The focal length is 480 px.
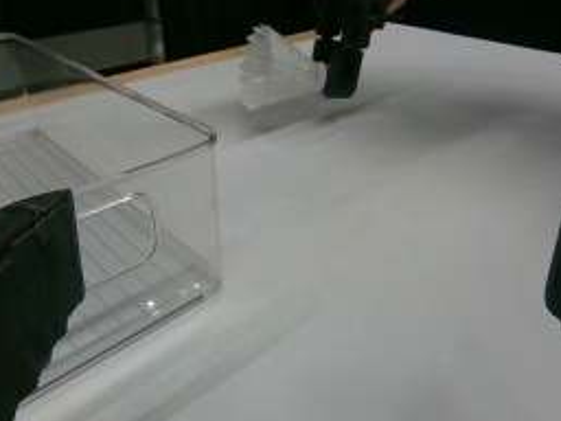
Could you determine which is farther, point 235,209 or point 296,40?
point 296,40

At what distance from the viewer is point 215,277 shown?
222 millimetres

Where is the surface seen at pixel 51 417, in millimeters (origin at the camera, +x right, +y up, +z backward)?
(-83, -75, -172)

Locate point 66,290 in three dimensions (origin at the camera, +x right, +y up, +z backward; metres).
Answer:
(-0.038, -0.014, -0.084)

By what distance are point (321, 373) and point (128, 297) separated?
8.3 centimetres

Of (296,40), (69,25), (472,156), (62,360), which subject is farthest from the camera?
(69,25)

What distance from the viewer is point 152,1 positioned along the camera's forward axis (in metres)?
1.94

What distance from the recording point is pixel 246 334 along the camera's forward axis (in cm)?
20.7

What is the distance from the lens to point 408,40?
625 millimetres

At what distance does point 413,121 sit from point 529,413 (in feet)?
0.89

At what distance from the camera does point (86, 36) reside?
1818 mm

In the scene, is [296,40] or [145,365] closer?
[145,365]

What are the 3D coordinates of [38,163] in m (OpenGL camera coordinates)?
(-0.173, 0.034, -0.334)

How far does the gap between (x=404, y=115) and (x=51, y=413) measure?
13.68 inches

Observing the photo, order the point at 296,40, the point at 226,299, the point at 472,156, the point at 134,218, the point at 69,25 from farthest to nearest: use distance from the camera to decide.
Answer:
the point at 69,25 → the point at 296,40 → the point at 472,156 → the point at 134,218 → the point at 226,299

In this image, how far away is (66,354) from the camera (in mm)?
182

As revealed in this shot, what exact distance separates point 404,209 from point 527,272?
0.248 feet

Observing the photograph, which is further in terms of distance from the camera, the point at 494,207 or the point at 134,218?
the point at 494,207

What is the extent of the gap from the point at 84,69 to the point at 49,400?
0.568ft

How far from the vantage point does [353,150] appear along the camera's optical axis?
1.166ft

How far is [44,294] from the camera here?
0.254ft

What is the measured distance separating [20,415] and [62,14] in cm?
213.8

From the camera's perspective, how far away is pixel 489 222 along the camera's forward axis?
11.05 inches
